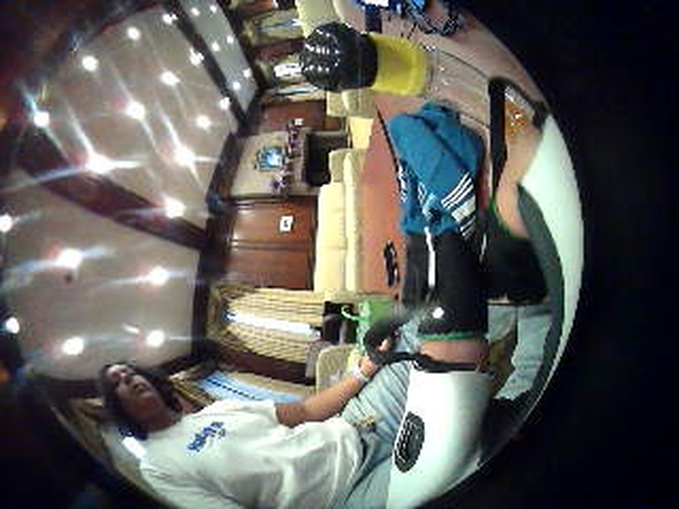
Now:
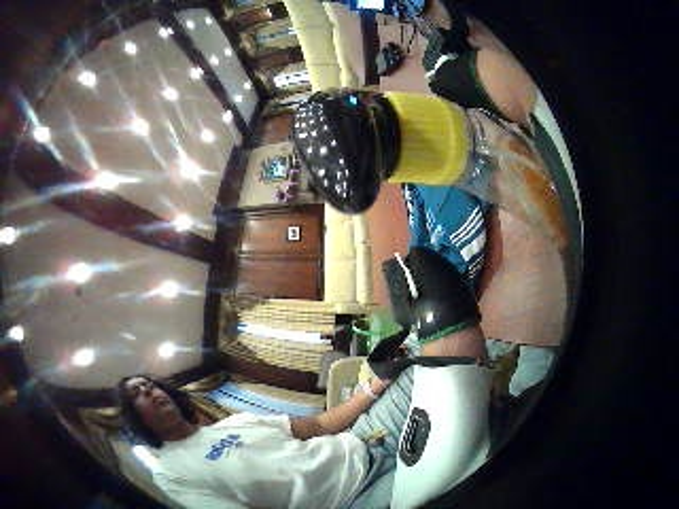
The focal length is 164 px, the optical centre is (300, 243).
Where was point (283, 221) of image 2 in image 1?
[276, 211]
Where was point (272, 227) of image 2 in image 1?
[265, 217]
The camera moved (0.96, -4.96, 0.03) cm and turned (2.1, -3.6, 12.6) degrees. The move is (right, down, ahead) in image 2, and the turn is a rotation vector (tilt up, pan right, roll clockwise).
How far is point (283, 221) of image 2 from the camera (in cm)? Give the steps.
Match in image 1: (276, 211)
Lens distortion: small
With the camera's turn undone = (276, 211) rotated by (-2.1, 3.6, -12.6) degrees = (281, 222)
Disparity in x = 281 − 283 = -2 px, too small to triangulate
Estimated depth ≈ 449.5 cm
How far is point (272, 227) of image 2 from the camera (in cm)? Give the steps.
Match in image 1: (265, 217)
Lens distortion: small
With the camera's turn undone = (265, 217) rotated by (-2.1, 3.6, -12.6) degrees = (272, 230)
Disparity in y = 230 − 227 = 3 px, too small to triangulate
Estimated depth ≈ 454.6 cm
